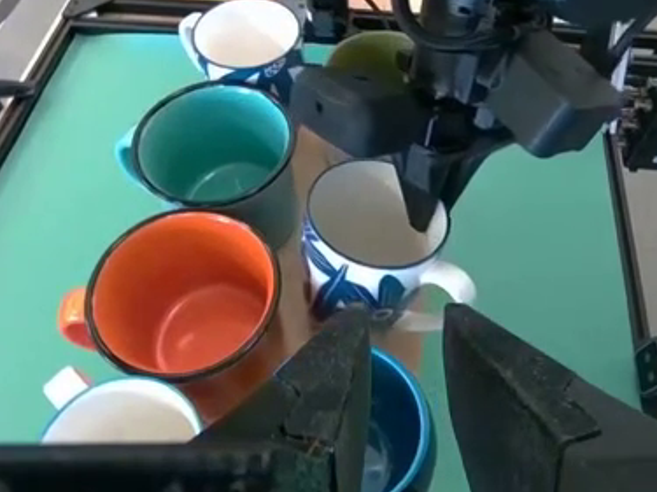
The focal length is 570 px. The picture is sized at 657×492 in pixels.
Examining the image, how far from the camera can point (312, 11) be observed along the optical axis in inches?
29.38

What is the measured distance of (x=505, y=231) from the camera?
615 millimetres

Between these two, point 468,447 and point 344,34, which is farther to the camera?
point 344,34

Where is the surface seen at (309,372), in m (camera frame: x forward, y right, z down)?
(0.076, -0.002, 0.017)

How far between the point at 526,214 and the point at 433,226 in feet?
1.07

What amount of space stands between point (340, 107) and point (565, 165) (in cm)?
48.9

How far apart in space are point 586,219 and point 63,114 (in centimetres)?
65.0

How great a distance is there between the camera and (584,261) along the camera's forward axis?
593 mm

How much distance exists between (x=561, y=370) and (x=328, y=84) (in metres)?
0.21

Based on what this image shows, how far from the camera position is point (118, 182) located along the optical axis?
67.3 centimetres

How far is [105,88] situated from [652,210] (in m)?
1.49

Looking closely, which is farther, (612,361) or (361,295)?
(612,361)

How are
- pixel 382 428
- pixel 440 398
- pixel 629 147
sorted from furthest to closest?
pixel 629 147
pixel 440 398
pixel 382 428

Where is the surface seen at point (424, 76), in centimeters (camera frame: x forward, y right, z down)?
(28.6, 5.0, -8.7)

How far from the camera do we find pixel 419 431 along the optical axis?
28.4 centimetres

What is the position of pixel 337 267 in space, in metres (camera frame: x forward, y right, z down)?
(0.332, 0.006, 0.012)

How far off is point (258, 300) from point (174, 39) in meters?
0.54

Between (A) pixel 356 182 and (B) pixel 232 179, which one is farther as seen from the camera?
(B) pixel 232 179

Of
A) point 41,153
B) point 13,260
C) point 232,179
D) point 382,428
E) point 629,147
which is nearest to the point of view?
point 382,428

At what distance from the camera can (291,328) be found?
41.8 centimetres

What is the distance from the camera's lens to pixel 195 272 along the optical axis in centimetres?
40.3

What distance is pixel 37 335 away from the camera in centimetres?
57.9

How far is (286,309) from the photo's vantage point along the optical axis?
0.43 metres
